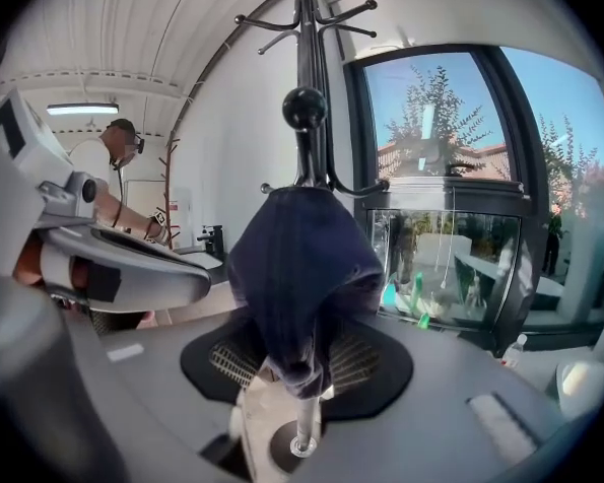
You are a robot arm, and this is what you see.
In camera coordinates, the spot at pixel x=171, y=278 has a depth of 0.071 m.
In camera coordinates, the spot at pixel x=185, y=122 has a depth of 1.537 m.
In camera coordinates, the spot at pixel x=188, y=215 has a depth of 1.412 m.
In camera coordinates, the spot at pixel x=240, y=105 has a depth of 0.662 m.
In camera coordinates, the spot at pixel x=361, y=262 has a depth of 0.084 m.
